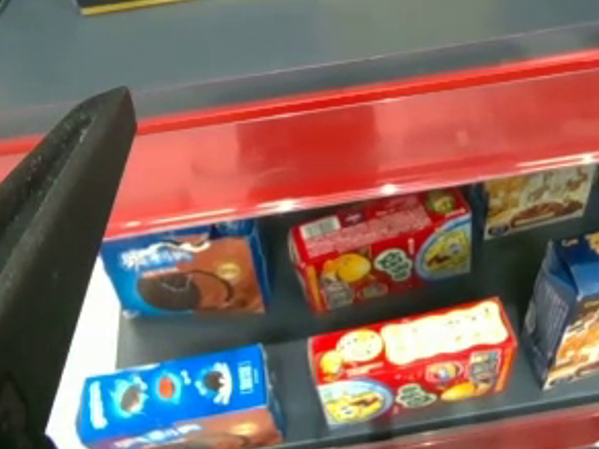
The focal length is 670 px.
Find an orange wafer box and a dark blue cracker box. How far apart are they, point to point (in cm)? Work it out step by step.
Orange wafer box: at (392, 365), depth ~ 41.8 cm
Dark blue cracker box: at (179, 413), depth ~ 40.5 cm
Gap in the image plane ~ 13.3 cm
Depth gap = 41.8 - 40.5 = 1.3 cm
Total distance = sqrt(gap in the image plane**2 + depth gap**2) = sqrt(13.3**2 + 1.3**2) = 13.4 cm
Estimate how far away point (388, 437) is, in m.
0.462
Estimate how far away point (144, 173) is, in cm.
19.5
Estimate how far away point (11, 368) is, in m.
0.079
